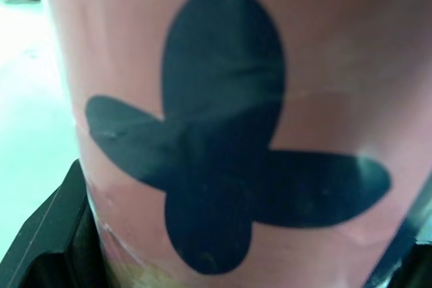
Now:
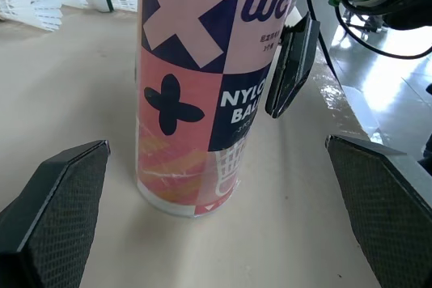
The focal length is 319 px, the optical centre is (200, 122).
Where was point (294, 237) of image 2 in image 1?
out of view
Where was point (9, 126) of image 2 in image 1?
out of view
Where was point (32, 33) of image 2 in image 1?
out of view
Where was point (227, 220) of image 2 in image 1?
out of view
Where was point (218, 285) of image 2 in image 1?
out of view
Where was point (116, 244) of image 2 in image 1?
out of view
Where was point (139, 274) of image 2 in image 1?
out of view
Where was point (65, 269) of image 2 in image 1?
on the gripper
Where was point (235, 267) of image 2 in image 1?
out of view
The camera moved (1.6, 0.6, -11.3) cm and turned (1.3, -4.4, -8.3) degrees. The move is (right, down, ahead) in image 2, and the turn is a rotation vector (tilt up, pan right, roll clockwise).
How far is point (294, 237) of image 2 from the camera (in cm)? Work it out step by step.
Match in image 1: out of view, so can't triangulate
Depth by eye ≈ 17.6 cm
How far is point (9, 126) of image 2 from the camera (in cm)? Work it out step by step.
Match in image 1: out of view, so can't triangulate
Depth by eye ≈ 21.5 cm
